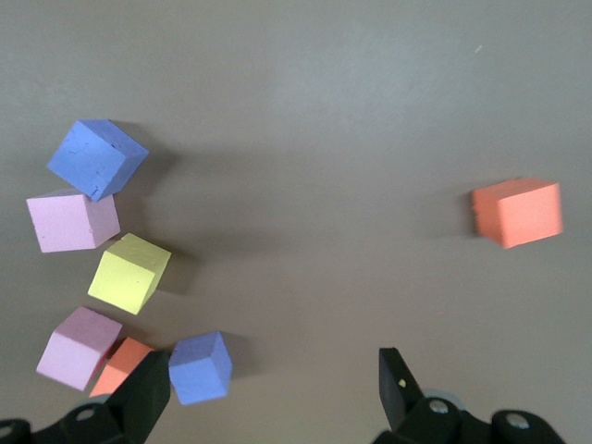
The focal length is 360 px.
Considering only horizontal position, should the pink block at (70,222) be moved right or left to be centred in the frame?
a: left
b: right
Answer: b
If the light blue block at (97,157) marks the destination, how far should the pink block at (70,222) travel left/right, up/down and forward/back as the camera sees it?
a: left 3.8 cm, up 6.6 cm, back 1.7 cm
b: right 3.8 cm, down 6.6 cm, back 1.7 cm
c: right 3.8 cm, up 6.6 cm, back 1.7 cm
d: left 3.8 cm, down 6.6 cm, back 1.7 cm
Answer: c
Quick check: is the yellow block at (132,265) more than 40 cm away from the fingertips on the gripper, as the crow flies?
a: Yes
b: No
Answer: b
